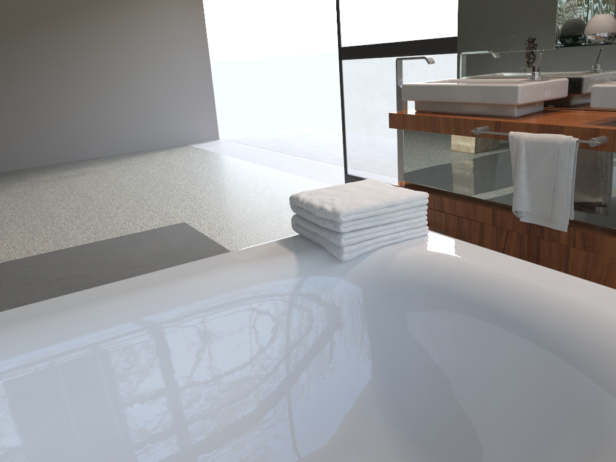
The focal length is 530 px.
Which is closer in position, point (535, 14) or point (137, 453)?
point (137, 453)

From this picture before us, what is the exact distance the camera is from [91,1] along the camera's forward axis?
6.34m

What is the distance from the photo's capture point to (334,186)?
169cm

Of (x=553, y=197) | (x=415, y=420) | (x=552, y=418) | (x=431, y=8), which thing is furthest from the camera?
(x=431, y=8)

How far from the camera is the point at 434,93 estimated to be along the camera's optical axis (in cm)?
269

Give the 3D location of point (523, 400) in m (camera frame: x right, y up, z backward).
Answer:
(0.46, -0.38, -1.14)

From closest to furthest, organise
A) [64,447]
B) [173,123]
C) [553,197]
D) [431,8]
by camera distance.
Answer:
[64,447] < [553,197] < [431,8] < [173,123]

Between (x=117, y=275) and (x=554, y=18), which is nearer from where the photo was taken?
(x=554, y=18)

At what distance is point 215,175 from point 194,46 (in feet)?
9.11

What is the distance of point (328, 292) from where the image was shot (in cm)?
146

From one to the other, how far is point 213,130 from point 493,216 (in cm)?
565

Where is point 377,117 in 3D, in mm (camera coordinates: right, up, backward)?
(827, 1285, -6346)

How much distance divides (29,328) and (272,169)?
4161 mm

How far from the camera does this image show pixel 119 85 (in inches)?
264

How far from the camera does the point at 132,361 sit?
4.09 ft

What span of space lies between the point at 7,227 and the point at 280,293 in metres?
3.24

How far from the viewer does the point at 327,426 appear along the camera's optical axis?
1.38m

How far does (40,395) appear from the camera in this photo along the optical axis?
1.15 metres

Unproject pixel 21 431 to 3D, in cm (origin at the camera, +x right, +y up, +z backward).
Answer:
(-60, -43, -112)

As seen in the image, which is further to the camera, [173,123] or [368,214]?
[173,123]

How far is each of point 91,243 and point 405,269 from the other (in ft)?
8.34

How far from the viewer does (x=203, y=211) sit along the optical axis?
3.93 metres

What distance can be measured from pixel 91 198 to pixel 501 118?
11.6 ft
